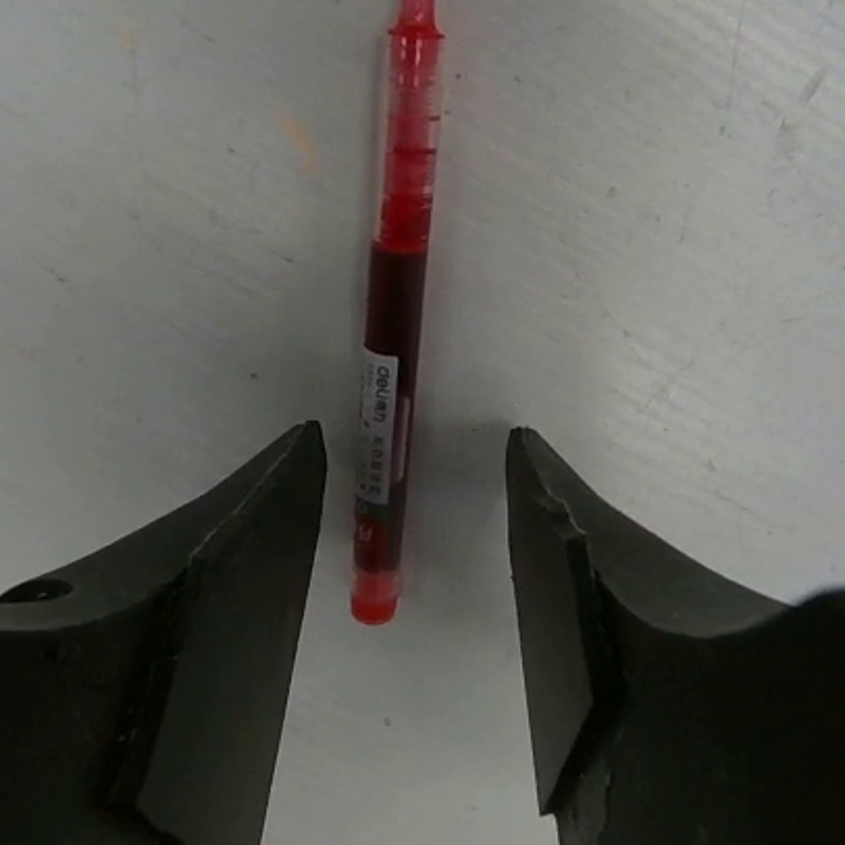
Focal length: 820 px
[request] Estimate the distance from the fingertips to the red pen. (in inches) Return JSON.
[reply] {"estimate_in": 1.5}
